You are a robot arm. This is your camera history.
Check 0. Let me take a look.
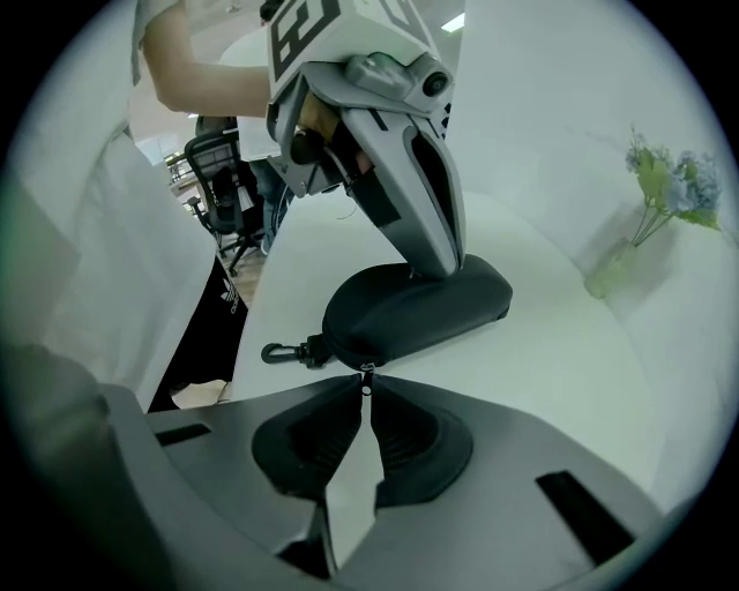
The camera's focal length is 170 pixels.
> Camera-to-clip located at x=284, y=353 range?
It's about 12.6 cm away.
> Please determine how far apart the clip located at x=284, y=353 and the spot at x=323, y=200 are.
About 30.6 cm apart.
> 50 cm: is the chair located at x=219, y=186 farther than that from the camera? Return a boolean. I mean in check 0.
true
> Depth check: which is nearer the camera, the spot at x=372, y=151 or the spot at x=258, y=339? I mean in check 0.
That's the spot at x=372, y=151.
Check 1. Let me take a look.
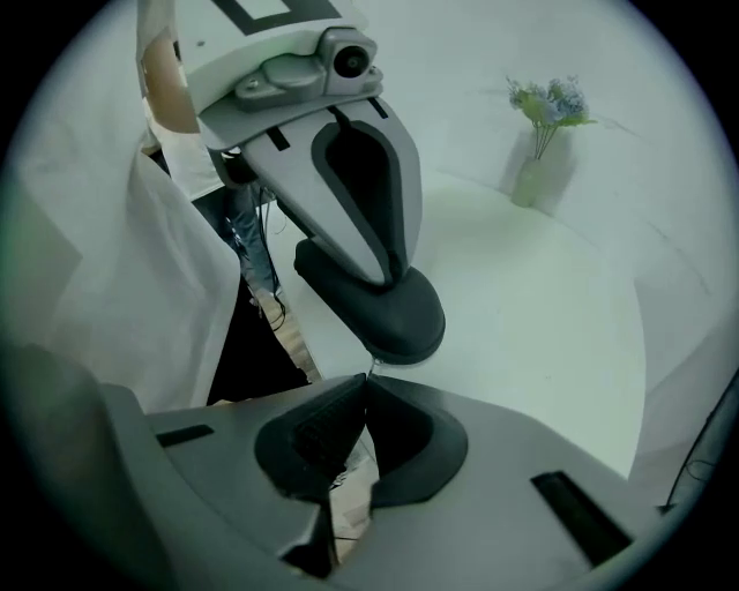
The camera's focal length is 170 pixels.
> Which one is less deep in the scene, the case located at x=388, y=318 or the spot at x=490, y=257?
The case located at x=388, y=318, it seems.
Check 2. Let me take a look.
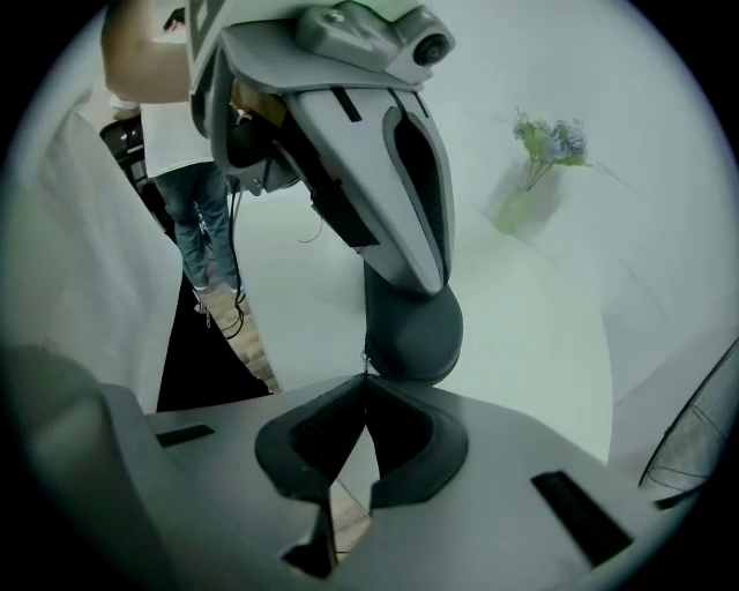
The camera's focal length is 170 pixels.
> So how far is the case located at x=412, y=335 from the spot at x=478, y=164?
I get 57.3 cm.
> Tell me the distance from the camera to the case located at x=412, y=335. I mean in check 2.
Somewhere near 10.9 cm.
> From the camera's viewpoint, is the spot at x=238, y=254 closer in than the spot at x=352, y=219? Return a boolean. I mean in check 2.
false
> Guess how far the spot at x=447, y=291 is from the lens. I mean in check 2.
The spot at x=447, y=291 sits about 11.1 cm away.
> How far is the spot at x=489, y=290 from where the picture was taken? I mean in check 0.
Around 11.5 cm.
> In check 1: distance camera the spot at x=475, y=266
20.0 cm from the camera.
